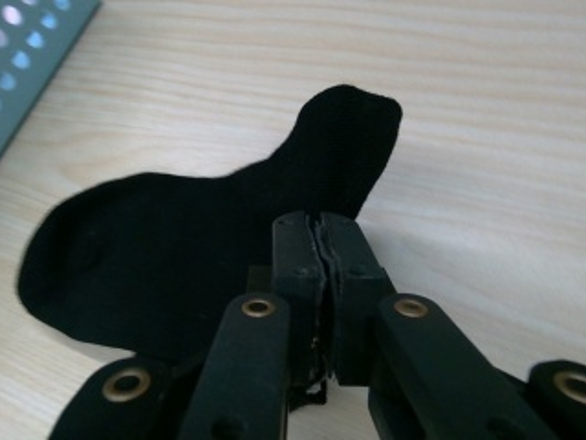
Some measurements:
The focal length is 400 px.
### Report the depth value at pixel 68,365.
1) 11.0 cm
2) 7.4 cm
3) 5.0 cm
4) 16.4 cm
4

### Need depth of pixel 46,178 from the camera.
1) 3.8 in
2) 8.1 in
2

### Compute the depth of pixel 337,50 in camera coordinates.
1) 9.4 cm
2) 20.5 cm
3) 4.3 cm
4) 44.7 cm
2

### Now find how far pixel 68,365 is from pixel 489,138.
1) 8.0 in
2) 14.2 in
1

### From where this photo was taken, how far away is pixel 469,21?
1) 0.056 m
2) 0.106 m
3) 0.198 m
3

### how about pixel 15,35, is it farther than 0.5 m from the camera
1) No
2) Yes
1

